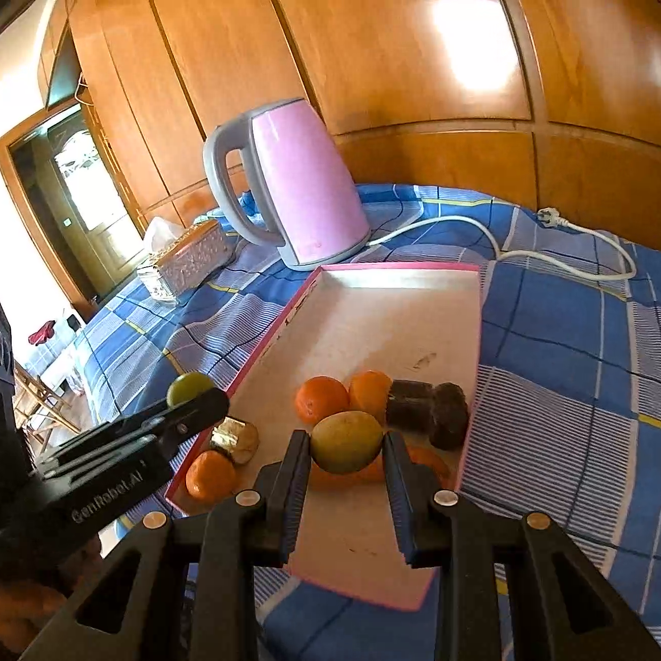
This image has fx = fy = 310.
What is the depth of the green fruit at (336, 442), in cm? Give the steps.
True size ≈ 2.7 cm
Edges: (310, 442), (381, 442)
Size in the image = 381 - 310 = 71 px
Distance = focal length × true size / size in the image = 310 × 2.7 / 71 = 11.8 cm
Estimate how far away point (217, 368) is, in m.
0.315
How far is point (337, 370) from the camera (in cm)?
27.7
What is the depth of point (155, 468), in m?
0.092
